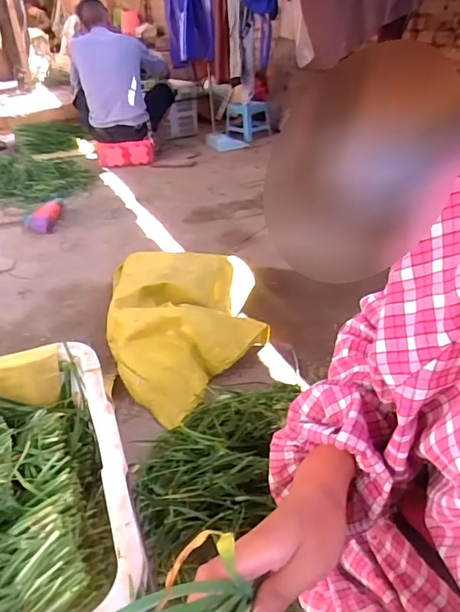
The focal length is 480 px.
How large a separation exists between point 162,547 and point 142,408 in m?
0.404

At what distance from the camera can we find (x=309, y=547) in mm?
277

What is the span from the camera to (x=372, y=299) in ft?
1.362

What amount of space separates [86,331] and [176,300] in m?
0.348

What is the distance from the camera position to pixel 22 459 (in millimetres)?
670

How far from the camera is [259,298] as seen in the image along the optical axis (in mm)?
1534

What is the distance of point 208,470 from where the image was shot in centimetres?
89.5

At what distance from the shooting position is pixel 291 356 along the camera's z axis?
1.316 m

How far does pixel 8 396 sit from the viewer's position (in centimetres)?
79.1

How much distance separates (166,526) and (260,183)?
2.043 metres

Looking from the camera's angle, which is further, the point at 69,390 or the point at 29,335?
the point at 29,335

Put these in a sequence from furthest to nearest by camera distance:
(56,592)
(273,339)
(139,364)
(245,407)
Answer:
1. (273,339)
2. (139,364)
3. (245,407)
4. (56,592)

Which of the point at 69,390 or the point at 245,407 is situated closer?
the point at 69,390

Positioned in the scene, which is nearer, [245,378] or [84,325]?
[245,378]

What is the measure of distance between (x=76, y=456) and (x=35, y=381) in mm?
143

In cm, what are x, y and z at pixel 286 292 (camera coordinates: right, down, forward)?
(18.8, -4.6, 160.2)

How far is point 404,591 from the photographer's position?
34.1 cm

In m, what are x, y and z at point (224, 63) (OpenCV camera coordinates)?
(-0.031, -1.345, 2.639)

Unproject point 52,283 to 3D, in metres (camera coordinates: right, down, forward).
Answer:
(-0.661, -0.084, 1.775)

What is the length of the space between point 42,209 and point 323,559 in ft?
7.284

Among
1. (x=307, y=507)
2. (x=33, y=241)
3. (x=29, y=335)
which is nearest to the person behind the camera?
(x=307, y=507)

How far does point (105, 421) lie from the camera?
635mm

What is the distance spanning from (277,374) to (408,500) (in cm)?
87.0
